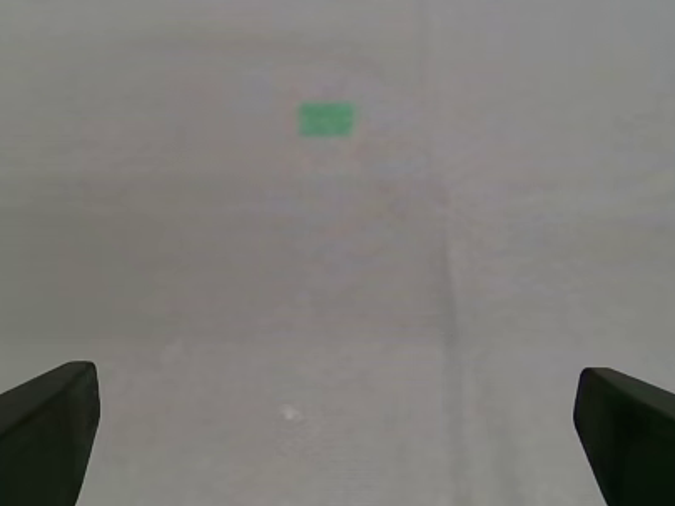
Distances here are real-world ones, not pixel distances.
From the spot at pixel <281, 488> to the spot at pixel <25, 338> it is 13.1 cm.
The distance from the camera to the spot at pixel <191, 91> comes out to 33.5 cm.
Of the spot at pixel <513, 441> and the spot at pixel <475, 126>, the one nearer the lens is the spot at pixel <513, 441>.
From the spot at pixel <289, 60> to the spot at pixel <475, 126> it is 10.3 cm.
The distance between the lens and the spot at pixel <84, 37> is 34.3 cm.
